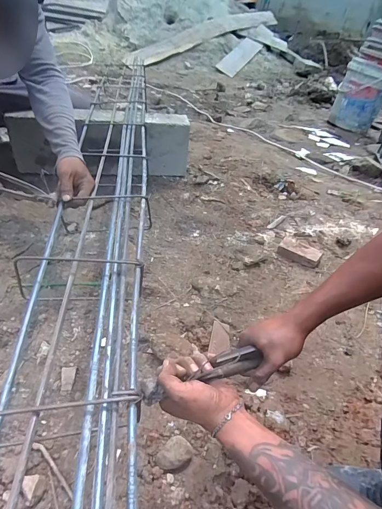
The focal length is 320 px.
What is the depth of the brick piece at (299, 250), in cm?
97.2
